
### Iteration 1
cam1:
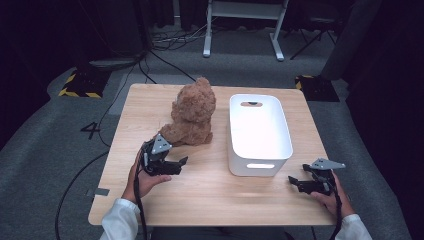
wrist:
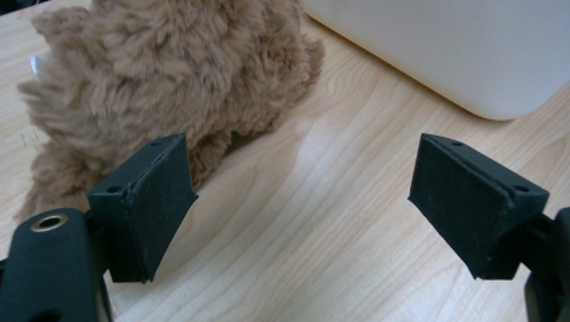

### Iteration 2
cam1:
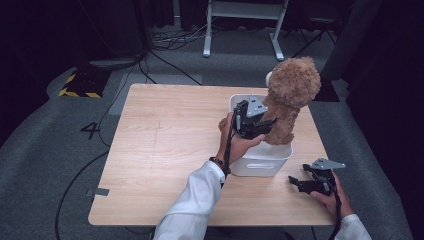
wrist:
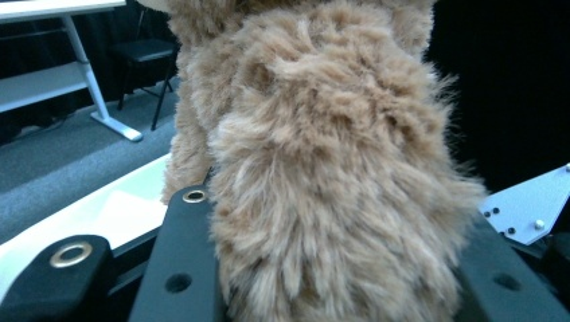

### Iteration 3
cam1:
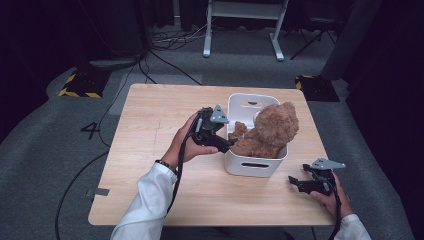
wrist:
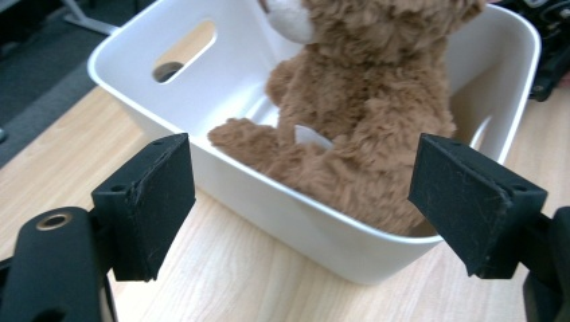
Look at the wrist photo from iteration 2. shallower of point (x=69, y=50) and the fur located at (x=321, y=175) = The fur located at (x=321, y=175)
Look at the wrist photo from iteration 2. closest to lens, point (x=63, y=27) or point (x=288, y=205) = Point (x=288, y=205)
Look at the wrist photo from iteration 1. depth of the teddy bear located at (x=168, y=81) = 14cm
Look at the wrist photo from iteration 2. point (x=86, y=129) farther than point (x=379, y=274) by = 176cm
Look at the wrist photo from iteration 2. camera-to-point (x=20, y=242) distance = 20cm
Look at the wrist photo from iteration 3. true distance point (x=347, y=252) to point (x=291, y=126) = 10cm
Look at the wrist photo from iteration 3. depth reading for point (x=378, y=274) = 18cm
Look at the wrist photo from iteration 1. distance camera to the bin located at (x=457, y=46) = 20cm
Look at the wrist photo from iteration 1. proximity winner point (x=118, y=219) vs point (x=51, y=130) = Point (x=118, y=219)
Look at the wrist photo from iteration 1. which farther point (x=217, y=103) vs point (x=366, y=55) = Point (x=366, y=55)
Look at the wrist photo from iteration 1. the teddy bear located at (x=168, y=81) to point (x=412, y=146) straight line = 17cm
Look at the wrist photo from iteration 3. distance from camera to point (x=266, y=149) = 26cm
